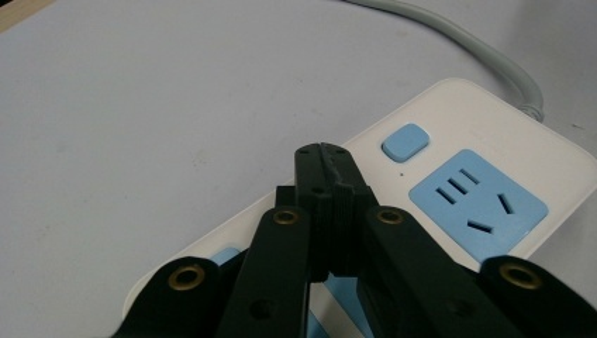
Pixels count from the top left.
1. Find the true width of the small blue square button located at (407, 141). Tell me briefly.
The small blue square button located at (407, 141) measures 1.1 cm across.
